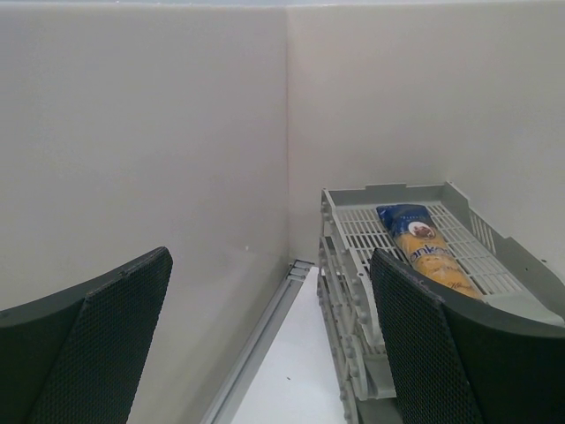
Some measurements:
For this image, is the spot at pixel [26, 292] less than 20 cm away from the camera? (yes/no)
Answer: No
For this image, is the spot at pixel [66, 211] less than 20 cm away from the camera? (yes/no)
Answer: No
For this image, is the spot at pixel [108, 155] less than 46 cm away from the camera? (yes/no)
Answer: Yes
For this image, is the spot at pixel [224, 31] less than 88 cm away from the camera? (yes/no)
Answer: Yes
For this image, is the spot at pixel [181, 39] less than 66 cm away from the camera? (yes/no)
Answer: Yes
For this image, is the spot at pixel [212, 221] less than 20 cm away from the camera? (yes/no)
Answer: No
